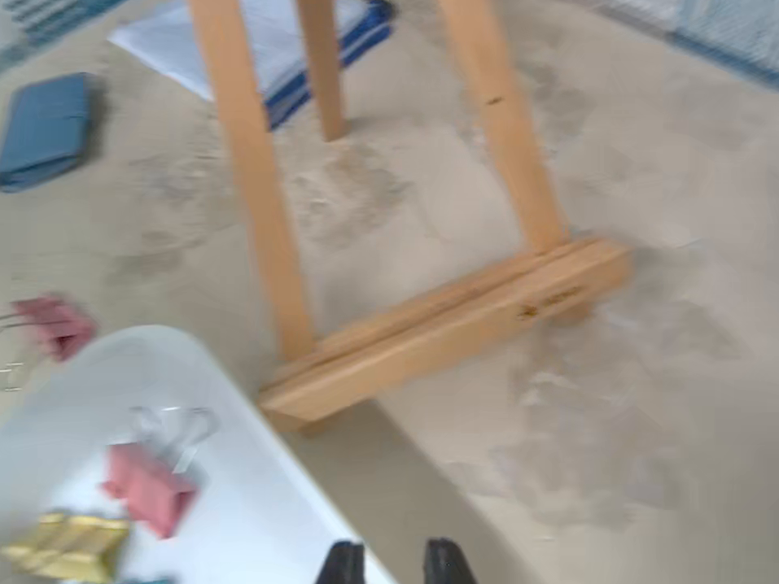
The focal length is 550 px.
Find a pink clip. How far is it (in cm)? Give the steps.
Position in the image: (155, 494)
Opposite edges: (108, 461), (182, 516)
Span in pixels = √((182 − 108)² + (516 − 461)²) = 92 px
Actual span ≈ 5.0 cm
Distance from the camera = focal length × actual span ÷ span in pixels = 550 × 5.0 ÷ 92 = 29.9 cm
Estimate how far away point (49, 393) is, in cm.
27.1
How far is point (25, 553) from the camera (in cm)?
27.4
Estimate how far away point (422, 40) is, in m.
0.478
